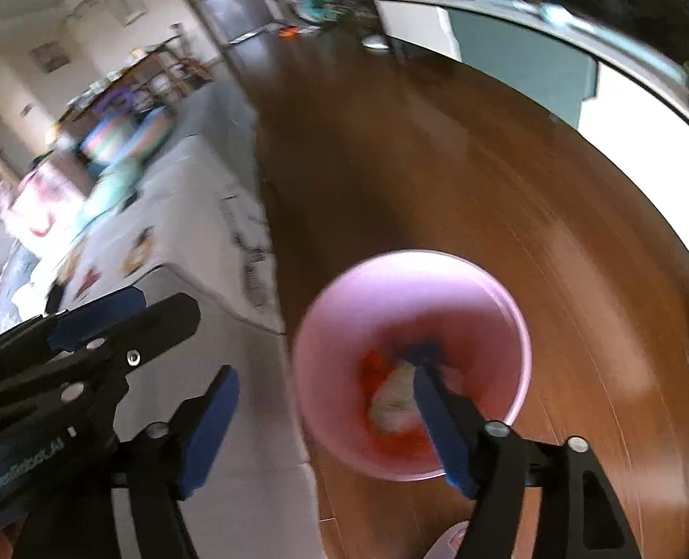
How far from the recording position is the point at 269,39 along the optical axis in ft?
9.716

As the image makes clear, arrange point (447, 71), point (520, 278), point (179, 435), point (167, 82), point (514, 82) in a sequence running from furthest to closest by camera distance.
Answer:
point (167, 82) > point (447, 71) > point (514, 82) > point (520, 278) > point (179, 435)

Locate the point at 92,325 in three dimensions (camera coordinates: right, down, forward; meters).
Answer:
(-0.118, 0.020, 0.107)

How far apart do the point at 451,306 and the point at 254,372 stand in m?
0.263

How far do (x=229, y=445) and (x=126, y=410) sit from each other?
10.1 cm

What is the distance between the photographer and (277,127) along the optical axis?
49.33 inches

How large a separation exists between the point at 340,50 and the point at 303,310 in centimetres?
199.0

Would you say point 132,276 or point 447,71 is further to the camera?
point 447,71

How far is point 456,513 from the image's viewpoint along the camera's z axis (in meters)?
0.379

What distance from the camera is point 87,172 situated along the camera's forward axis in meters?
0.504

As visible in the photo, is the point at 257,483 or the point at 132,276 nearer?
the point at 257,483

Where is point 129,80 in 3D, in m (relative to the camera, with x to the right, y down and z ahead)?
(-2.959, -2.904, 2.810)

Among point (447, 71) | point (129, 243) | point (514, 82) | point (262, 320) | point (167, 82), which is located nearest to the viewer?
point (129, 243)

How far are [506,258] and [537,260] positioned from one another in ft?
0.249

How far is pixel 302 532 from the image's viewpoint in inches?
10.25

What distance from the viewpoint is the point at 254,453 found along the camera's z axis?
0.269 m

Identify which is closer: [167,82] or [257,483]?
[257,483]

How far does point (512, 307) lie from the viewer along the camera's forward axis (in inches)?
10.87

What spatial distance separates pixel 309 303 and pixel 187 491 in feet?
2.114

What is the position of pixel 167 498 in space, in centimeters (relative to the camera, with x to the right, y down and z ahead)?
(-3.6, 4.6, 4.3)

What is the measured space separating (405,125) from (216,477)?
1.087 metres

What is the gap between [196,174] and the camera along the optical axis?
39.5 cm

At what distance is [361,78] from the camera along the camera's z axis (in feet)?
4.294
